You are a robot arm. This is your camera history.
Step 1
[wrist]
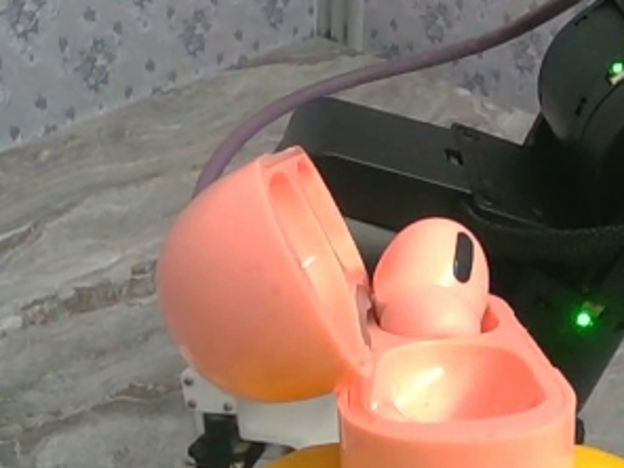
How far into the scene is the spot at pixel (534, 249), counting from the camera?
8.7 inches
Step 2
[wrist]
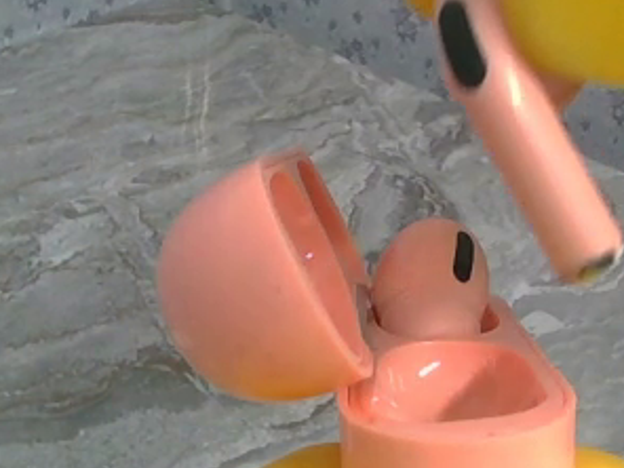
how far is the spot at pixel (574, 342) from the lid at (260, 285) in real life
18.3 inches
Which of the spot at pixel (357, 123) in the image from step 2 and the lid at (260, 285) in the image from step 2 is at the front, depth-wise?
The lid at (260, 285) in the image from step 2
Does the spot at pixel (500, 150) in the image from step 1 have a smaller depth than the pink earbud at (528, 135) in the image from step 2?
No
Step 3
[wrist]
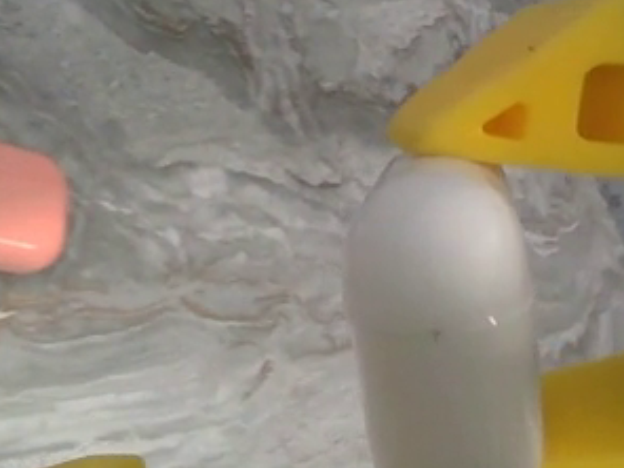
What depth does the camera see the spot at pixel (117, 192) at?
14.0 inches
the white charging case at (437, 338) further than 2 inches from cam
Yes
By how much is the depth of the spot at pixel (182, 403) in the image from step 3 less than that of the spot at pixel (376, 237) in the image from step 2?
8.8 inches
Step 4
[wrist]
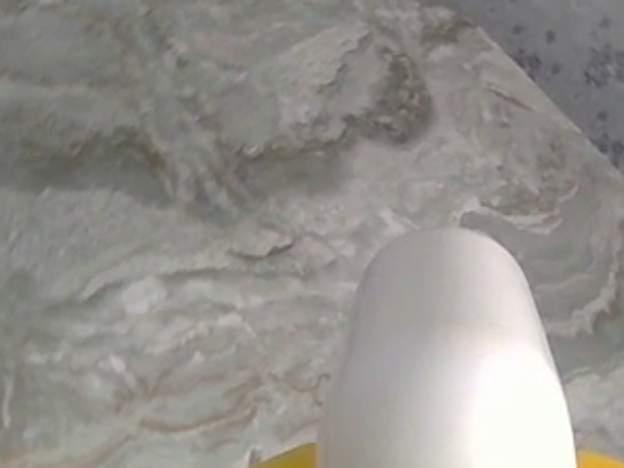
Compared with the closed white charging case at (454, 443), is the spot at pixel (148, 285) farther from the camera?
Yes
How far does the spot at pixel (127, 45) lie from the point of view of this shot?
18.9 inches
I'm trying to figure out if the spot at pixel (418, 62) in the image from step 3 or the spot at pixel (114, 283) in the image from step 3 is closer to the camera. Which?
The spot at pixel (114, 283) in the image from step 3
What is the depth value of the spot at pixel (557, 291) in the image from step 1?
9.3 inches
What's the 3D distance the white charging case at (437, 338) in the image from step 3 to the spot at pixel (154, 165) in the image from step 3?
11.9 inches
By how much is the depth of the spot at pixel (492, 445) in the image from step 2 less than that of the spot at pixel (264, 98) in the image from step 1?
29.0 inches
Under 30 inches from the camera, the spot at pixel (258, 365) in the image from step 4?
Yes
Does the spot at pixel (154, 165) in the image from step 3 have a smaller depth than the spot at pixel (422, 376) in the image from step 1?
No
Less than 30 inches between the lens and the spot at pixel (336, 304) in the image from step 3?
Yes
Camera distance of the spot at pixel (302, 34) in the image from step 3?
19.1 inches
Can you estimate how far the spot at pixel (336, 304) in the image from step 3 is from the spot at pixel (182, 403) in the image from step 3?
4.3 inches
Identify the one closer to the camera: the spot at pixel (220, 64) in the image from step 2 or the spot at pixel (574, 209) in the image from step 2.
The spot at pixel (574, 209) in the image from step 2
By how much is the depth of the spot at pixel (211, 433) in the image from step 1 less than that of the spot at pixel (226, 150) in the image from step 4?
6.1 inches
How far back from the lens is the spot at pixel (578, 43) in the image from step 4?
29.2 inches
